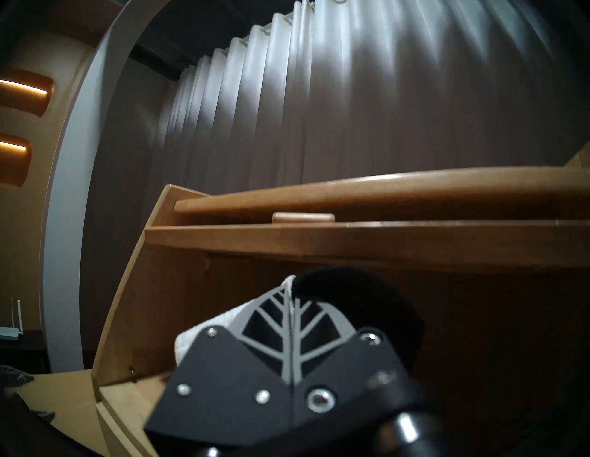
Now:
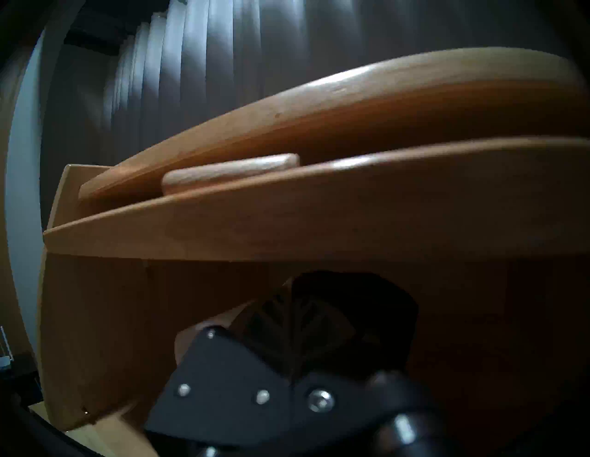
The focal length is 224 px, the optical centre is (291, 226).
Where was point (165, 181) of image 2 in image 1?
[274, 217]
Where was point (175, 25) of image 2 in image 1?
[235, 65]
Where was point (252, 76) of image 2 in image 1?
[298, 124]
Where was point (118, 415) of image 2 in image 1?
[159, 378]
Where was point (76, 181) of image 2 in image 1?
[173, 197]
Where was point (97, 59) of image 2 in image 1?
[158, 79]
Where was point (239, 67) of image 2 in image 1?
[287, 115]
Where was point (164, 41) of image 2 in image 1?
[223, 78]
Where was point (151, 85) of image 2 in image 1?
[207, 115]
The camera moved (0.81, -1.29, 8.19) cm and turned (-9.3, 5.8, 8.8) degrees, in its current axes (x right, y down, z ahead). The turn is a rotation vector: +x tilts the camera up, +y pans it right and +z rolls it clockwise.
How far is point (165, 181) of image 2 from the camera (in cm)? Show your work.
In image 1: (274, 217)
Lens distortion: small
Corrected for the turn = (274, 217) rotated by (9.3, -5.8, -8.8) degrees = (246, 184)
Disparity in x = 246 - 165 = 81 px
Pixels from centre = 246 - 291 = -45 px
Depth = (focal length * move right - pixels from centre * move ahead) / disparity = (224 * 0.81 - (-45) * 8.19) / 81 = (181.44 - (-368.55)) / 81 = 549.99 / 81 = 6.8 cm
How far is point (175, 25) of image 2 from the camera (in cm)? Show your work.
In image 1: (235, 65)
Lens distortion: too large to triangulate
Estimated depth ≈ 125.5 cm
